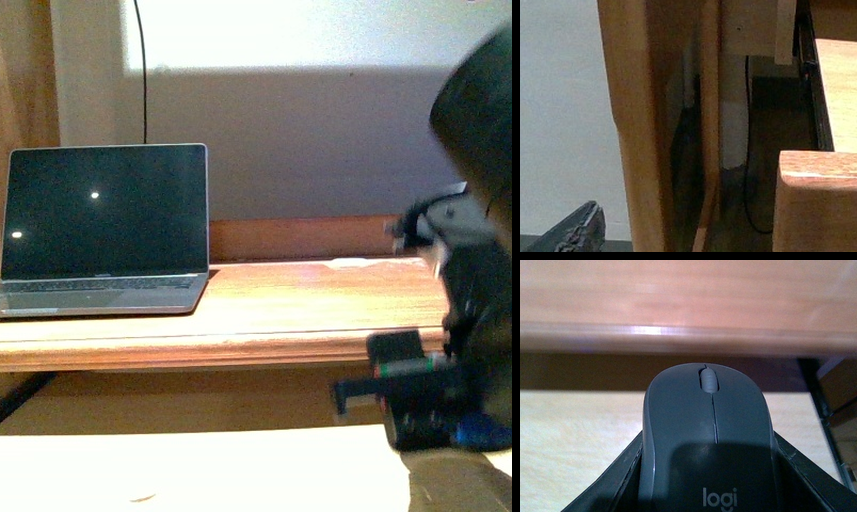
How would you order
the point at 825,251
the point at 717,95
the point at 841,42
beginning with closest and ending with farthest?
the point at 825,251 → the point at 841,42 → the point at 717,95

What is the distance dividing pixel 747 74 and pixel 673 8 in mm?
510

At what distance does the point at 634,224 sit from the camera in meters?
0.464

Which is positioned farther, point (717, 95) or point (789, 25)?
point (717, 95)

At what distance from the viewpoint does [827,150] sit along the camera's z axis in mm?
220

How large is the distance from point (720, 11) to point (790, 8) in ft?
1.673

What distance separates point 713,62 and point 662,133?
469mm

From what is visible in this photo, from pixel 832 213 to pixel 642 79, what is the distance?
232 millimetres

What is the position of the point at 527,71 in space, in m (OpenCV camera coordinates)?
(-0.231, -0.080, 0.714)

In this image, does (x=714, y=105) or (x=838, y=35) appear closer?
(x=838, y=35)

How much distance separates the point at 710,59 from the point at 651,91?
0.493 metres

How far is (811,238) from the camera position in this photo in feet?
0.591

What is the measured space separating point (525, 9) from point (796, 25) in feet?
1.458

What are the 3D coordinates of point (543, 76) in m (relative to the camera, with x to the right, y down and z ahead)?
(-0.210, -0.073, 0.715)

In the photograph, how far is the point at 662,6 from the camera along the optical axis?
384mm

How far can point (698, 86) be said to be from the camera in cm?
93.7

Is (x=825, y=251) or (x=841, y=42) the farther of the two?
(x=841, y=42)

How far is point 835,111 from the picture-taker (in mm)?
239

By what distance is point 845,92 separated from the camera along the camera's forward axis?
10.09 inches

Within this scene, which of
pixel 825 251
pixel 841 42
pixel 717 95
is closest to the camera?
pixel 825 251

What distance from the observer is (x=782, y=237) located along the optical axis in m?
0.184

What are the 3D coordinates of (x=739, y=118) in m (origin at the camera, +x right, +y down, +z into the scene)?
(0.107, -0.016, 0.968)

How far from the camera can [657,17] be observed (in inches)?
14.77
